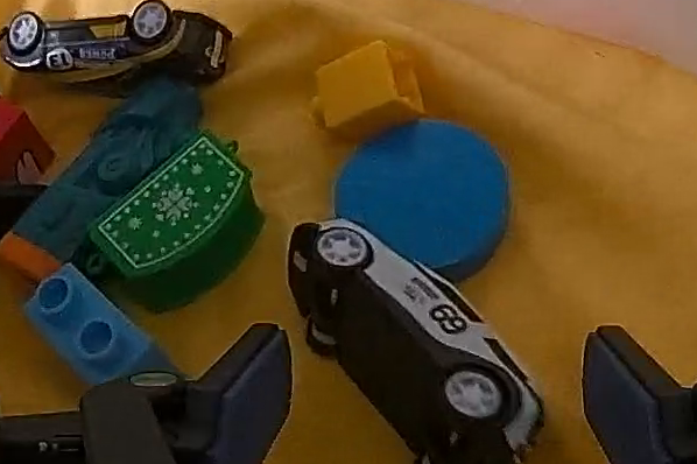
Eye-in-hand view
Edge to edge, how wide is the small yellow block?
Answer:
2.5cm
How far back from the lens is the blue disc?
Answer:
19.2cm
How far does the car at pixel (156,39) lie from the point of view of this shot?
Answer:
20.1cm
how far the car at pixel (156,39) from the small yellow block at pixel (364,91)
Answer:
5.3cm
